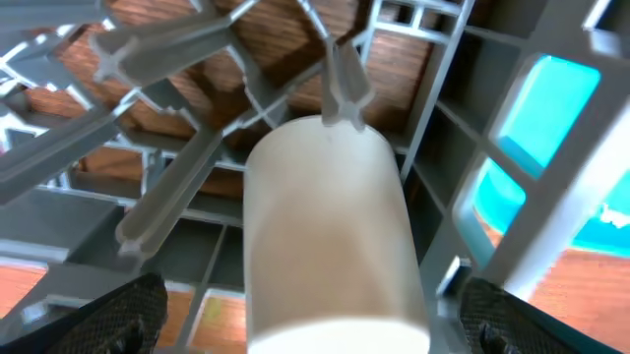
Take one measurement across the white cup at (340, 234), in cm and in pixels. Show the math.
Physical size ≈ 5.9 cm
Edges: (244, 236), (410, 233)
Size in pixels = sqrt((410 - 244)^2 + (236 - 233)^2) = 166 px
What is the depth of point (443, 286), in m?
0.122
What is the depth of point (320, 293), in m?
0.088
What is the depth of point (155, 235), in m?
0.100
